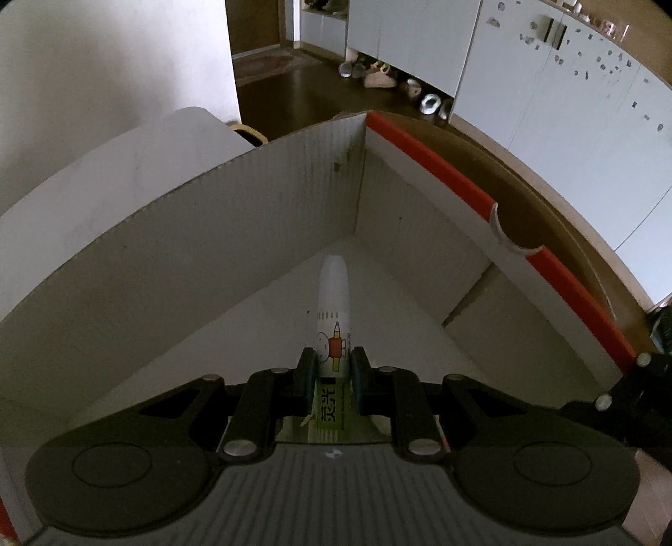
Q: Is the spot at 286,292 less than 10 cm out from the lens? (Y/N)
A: N.
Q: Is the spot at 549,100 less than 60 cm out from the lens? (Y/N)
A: N.
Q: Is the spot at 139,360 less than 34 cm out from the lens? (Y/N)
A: Y.
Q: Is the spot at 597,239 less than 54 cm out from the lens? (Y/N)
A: N.
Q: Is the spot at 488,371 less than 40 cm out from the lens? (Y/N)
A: Y.
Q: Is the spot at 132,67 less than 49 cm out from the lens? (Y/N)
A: N.
